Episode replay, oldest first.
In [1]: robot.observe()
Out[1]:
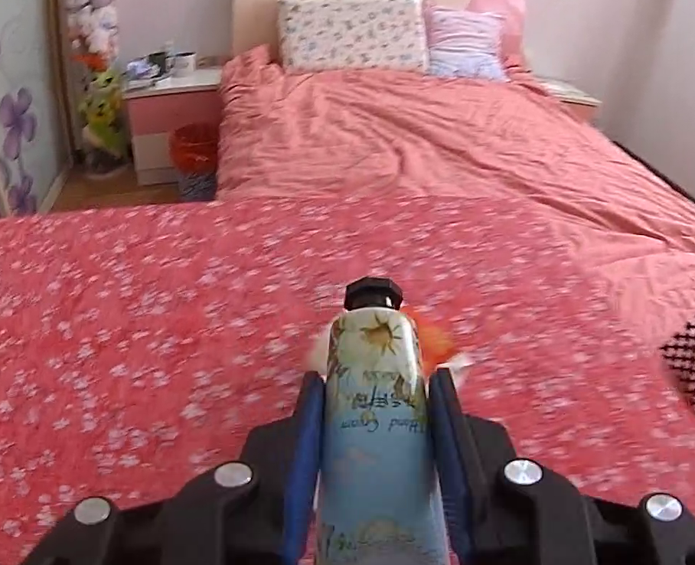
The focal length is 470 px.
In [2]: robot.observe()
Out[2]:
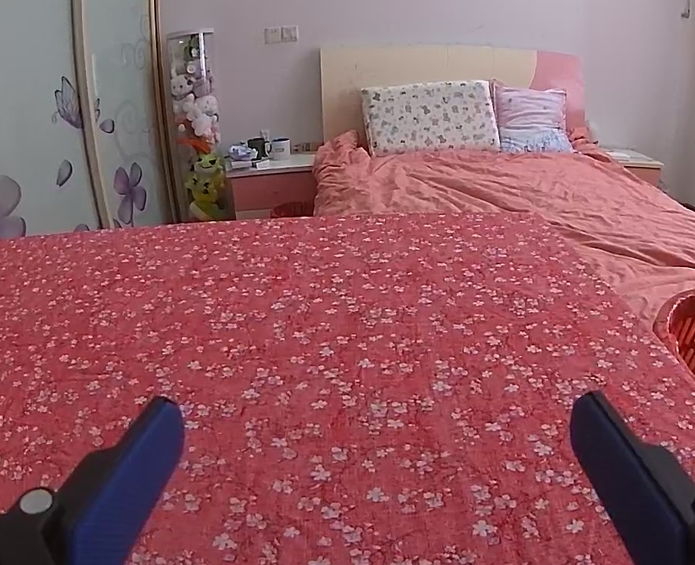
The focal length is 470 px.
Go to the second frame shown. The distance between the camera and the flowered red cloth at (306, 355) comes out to 15.1 inches.
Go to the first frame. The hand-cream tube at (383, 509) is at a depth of 3.5 inches.
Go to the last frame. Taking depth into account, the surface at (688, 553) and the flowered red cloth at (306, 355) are 13.4 inches apart.
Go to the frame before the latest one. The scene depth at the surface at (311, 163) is 44.7 inches.
